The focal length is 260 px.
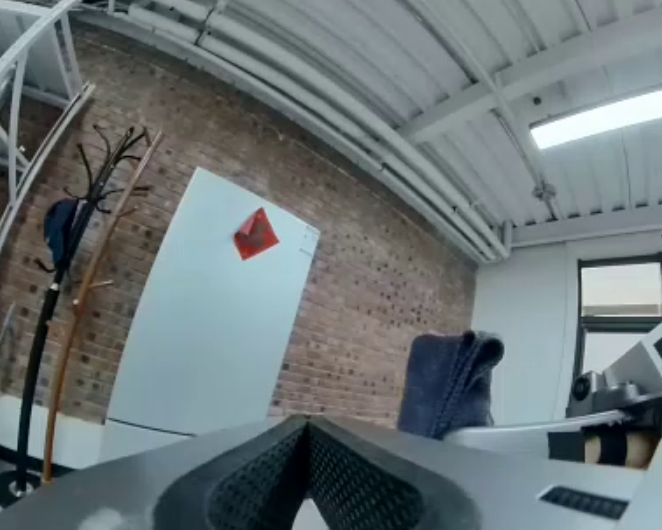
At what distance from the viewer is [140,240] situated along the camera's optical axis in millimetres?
1151

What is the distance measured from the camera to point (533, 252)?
2699 mm

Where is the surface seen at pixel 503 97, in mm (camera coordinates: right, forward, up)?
(1045, 1342, 1016)

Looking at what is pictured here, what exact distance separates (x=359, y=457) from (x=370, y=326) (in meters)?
1.99

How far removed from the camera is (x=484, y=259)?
2.97m

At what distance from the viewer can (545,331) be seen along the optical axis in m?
2.29

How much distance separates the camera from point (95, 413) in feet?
2.91

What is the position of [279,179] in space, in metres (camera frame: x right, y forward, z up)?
(-0.327, 1.673, 0.563)

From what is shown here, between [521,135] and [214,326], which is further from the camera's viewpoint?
[521,135]

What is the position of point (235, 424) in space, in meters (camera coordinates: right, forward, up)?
(-0.316, 0.765, -0.540)

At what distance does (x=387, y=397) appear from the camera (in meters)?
2.05

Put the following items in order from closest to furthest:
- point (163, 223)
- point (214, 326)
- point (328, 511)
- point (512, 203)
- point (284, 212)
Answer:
point (328, 511)
point (214, 326)
point (284, 212)
point (163, 223)
point (512, 203)

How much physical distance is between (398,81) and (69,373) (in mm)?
2642

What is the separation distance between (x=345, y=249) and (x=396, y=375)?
1164 mm

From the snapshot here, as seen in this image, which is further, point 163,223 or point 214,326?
point 163,223

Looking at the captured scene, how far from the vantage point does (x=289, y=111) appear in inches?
68.23

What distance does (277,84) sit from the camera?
1.47 m

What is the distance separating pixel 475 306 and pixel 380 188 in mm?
1901

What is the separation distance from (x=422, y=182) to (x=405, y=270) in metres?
0.75

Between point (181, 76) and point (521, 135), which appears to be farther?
point (521, 135)

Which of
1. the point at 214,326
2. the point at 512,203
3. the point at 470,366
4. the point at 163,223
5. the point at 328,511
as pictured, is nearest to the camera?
the point at 328,511

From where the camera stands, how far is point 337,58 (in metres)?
1.61

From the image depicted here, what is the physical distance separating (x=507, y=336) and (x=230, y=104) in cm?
330.3
